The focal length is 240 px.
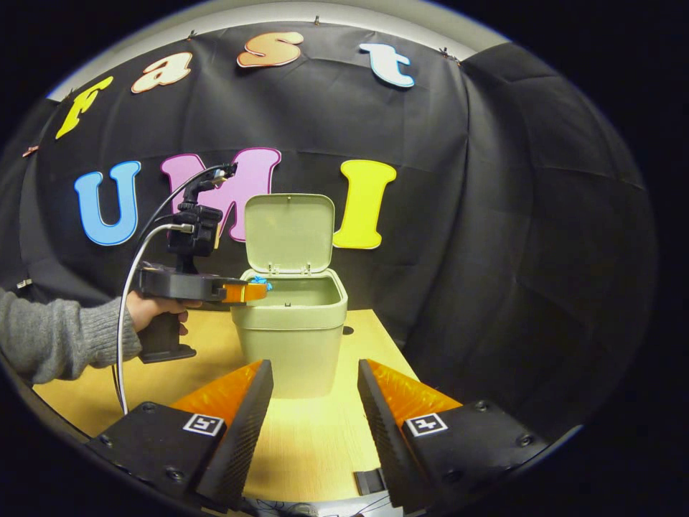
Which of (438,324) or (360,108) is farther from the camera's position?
(438,324)

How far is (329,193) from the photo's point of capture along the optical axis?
600 millimetres

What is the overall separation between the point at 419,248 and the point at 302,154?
1.620 ft

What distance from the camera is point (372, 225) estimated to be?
66.7cm

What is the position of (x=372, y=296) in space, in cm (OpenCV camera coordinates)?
(10.4, 15.3, 82.0)

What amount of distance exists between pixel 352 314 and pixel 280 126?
72.5cm

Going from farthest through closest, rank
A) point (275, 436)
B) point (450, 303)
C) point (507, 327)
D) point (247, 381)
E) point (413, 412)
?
point (450, 303)
point (507, 327)
point (275, 436)
point (247, 381)
point (413, 412)

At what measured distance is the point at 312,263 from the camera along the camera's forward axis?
1.697 ft

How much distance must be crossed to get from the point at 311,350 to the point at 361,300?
470 mm

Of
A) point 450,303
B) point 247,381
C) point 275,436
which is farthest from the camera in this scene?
point 450,303

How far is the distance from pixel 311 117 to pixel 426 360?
102.5cm

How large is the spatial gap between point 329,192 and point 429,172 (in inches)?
12.69

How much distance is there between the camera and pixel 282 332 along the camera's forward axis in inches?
13.48

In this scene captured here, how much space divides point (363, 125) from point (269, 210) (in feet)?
1.26

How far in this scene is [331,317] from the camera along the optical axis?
350mm

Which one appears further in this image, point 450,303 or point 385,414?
point 450,303

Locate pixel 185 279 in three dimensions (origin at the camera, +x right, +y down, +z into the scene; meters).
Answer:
(-0.148, 0.022, 0.179)

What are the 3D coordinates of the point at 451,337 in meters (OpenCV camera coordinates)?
(0.397, 0.313, 0.725)

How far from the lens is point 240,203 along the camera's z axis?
1.812ft

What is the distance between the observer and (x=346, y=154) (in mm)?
563

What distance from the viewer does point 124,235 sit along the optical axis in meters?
0.47

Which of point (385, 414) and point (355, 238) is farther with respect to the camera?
point (355, 238)

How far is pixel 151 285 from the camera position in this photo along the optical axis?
6.39 inches
